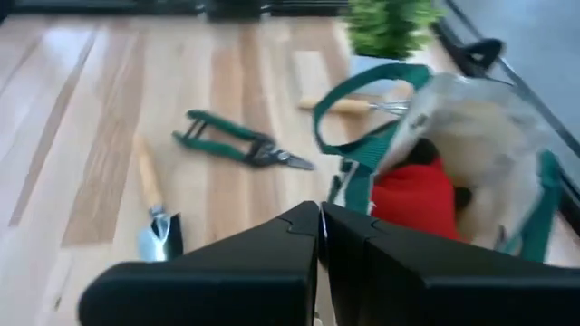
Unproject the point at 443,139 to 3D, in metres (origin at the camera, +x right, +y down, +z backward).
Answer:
(0.138, -0.022, -0.265)

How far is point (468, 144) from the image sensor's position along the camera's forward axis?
25.7 cm

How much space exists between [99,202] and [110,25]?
0.335m

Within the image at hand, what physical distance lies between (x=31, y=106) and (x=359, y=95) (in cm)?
43.2

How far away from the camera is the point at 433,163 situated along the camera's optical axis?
0.242 m

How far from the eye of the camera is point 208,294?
0.033m

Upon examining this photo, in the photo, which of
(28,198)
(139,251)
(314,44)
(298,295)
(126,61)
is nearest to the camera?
(298,295)

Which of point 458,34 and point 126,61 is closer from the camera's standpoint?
point 126,61

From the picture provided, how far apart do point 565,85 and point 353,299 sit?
8.880 feet

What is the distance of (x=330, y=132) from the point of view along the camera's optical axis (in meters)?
0.382

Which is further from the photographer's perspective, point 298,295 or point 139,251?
point 139,251

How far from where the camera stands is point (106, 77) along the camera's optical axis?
409 millimetres

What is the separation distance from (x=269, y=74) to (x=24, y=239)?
0.341m

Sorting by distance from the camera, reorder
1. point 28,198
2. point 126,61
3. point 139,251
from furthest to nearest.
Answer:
point 126,61
point 28,198
point 139,251

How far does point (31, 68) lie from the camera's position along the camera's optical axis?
0.409 meters

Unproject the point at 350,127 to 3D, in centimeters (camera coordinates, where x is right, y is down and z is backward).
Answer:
(7.9, -5.0, -39.0)

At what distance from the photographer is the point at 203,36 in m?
0.481

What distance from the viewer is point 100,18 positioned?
488 mm

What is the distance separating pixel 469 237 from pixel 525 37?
9.294 ft

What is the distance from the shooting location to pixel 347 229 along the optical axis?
0.070 metres

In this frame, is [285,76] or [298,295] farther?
[285,76]

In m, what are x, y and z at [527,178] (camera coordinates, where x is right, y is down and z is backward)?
(0.171, 0.010, -0.210)

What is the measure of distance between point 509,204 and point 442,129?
0.256 ft
